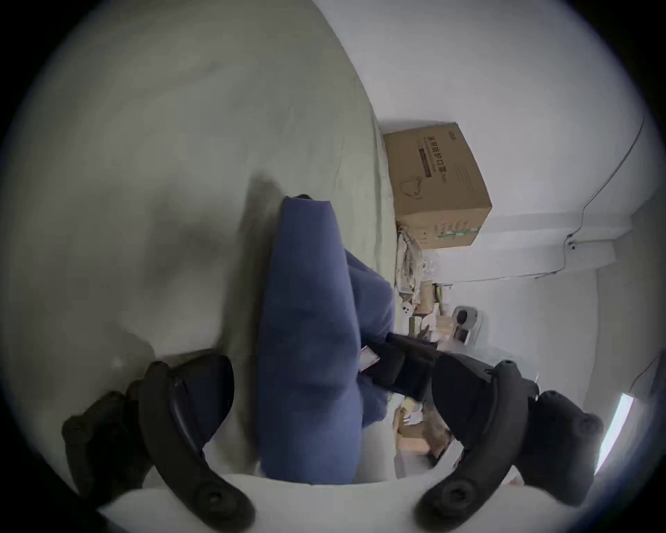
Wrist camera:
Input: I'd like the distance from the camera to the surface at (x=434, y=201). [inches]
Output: 32.1 in
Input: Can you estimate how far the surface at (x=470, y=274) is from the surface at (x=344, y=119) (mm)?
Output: 3343 mm
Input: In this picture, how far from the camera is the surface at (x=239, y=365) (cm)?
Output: 9.5 cm
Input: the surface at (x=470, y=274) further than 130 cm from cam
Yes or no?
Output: Yes
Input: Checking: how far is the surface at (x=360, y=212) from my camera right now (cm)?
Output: 32.0 cm
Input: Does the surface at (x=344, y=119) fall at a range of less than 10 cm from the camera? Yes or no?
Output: No
